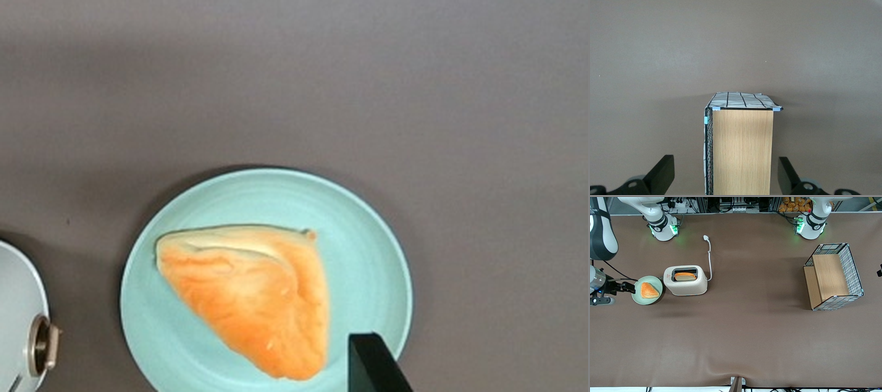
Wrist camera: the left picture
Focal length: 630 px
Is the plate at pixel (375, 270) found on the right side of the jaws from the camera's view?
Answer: Yep.
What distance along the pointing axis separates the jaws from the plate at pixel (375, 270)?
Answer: 27.2 centimetres.
